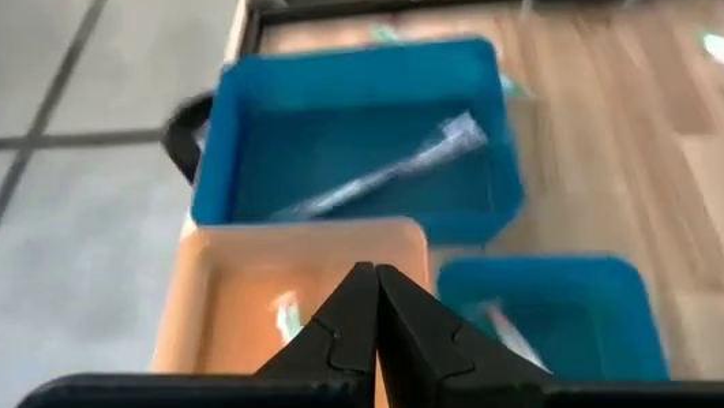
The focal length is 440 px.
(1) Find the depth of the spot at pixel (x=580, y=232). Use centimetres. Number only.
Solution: 37.2
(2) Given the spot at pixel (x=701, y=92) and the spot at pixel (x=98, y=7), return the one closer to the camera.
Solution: spot at pixel (x=701, y=92)
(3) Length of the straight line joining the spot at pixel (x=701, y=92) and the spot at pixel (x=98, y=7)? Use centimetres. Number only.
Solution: 261.1
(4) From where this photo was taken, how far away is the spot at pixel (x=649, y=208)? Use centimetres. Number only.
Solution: 37.5
